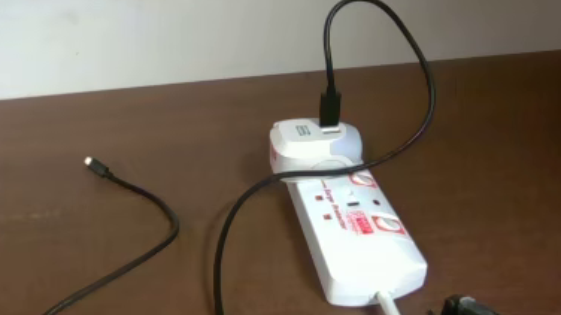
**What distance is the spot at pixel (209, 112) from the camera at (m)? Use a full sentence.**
The distance between the lens and the spot at pixel (209, 112) is 0.541 metres.

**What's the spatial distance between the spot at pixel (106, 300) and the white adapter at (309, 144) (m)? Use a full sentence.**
A straight line from the spot at pixel (106, 300) to the white adapter at (309, 144) would be 0.183 metres long.

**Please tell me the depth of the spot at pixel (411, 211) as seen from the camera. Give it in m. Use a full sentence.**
From the viewpoint of this photo, the spot at pixel (411, 211) is 0.401 metres away.

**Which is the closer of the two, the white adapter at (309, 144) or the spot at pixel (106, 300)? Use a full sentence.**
Comparing the white adapter at (309, 144) and the spot at pixel (106, 300), the smaller distance from the camera belongs to the spot at pixel (106, 300).

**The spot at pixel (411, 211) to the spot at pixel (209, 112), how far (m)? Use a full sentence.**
Measured point to point, the spot at pixel (411, 211) and the spot at pixel (209, 112) are 0.247 metres apart.

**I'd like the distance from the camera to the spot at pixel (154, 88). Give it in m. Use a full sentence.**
The spot at pixel (154, 88) has a depth from the camera of 0.593 metres.

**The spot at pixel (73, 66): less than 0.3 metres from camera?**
no

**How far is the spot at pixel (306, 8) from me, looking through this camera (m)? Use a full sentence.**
In camera coordinates, the spot at pixel (306, 8) has a depth of 0.597 metres.

